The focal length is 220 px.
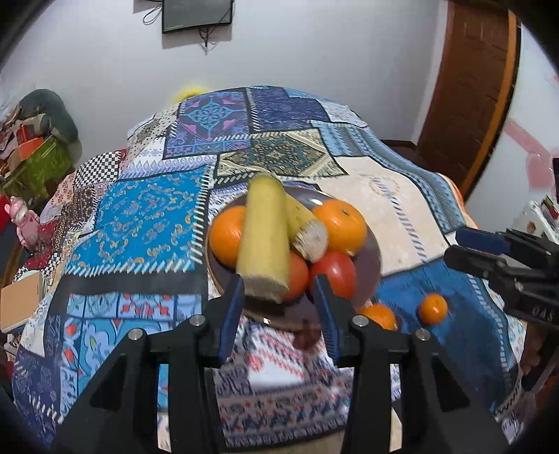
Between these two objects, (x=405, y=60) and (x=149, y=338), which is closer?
(x=149, y=338)

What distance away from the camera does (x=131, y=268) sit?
0.199 meters

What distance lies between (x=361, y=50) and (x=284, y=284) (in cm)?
176.4

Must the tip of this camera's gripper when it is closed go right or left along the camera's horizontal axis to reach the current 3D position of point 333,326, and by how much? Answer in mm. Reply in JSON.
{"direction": "right", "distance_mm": 21}

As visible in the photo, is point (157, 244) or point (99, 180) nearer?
point (157, 244)

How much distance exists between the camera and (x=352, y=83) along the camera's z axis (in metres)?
1.327

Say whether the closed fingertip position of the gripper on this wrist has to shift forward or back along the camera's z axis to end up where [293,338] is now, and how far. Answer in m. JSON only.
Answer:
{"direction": "forward", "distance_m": 0.032}

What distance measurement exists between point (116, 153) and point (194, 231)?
0.706 metres

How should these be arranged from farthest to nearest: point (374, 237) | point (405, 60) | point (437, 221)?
point (405, 60) > point (437, 221) > point (374, 237)

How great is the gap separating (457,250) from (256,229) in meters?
0.154

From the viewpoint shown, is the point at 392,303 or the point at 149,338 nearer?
the point at 149,338

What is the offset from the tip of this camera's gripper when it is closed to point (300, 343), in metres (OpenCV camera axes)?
(0.017, 0.064, 0.028)

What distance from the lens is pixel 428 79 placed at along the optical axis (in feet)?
4.474

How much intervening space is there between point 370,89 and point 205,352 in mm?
1926

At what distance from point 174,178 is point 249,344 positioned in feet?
1.111

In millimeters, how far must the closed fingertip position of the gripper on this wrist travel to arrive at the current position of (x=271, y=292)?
15

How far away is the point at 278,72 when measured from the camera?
1.147 m

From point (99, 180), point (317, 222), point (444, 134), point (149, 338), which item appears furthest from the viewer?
point (444, 134)

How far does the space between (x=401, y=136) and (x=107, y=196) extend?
2410mm

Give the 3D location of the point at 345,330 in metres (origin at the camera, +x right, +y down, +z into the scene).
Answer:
(0.025, 0.040, 0.072)

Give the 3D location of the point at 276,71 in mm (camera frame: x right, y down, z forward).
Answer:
(-27, -1004, 1135)

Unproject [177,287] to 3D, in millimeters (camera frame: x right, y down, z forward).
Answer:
(-105, 63, 194)

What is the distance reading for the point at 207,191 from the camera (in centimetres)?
30.7

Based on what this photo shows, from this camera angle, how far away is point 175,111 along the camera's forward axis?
19.45 inches

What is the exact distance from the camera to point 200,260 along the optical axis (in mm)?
220

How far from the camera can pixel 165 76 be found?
915mm

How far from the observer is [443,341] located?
6.35 inches
